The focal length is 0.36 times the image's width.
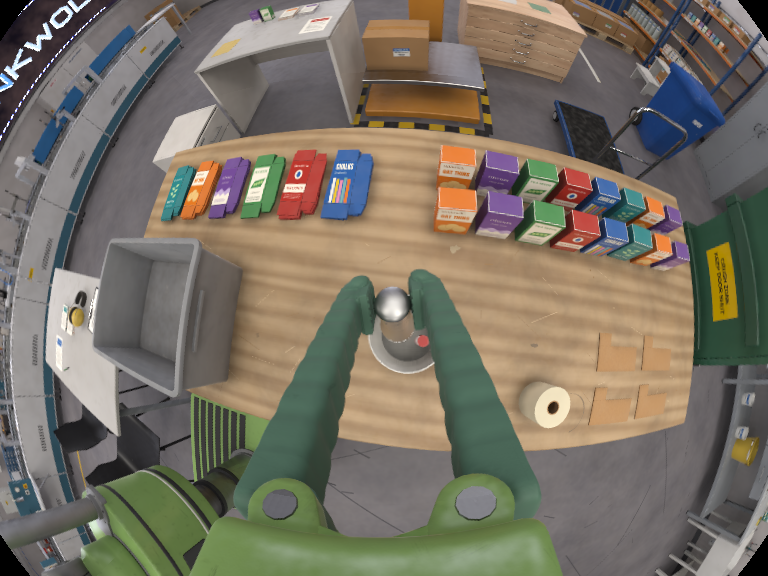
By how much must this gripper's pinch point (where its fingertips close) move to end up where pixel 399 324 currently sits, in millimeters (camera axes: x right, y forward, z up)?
(7, 4, -24)

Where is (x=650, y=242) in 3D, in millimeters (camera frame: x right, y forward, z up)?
(606, 409, 103)

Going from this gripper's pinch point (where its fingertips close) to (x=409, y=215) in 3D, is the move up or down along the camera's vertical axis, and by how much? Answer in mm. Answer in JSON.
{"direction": "up", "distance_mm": 165}

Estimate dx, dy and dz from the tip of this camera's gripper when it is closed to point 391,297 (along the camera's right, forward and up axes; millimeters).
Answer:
(-1, -13, 0)

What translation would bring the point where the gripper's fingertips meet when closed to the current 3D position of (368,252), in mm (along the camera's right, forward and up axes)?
(-39, 340, 82)

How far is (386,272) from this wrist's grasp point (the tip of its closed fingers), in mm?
331

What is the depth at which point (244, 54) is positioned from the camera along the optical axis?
1.03 meters

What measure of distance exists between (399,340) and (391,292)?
5.00 inches

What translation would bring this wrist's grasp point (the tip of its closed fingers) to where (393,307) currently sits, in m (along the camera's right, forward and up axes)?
(0.001, -0.016, -0.008)

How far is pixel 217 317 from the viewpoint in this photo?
50.5cm

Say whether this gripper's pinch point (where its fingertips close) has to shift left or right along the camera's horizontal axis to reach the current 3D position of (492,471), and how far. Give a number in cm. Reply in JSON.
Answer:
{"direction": "right", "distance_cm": 2.1}

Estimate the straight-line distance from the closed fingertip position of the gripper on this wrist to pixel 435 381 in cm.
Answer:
34.3

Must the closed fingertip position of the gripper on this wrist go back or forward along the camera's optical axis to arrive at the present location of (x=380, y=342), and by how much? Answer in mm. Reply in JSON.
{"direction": "forward", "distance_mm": 275}

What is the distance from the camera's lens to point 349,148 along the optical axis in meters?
0.63

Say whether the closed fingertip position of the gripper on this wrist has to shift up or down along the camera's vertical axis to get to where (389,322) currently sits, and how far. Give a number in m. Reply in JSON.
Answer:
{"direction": "down", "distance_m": 0.020}

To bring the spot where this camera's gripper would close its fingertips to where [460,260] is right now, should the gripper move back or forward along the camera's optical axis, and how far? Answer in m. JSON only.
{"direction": "forward", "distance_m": 0.319}

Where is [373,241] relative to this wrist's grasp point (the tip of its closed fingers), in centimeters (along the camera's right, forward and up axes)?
(-2.9, 34.3, 10.6)

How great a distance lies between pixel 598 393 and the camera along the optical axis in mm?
463
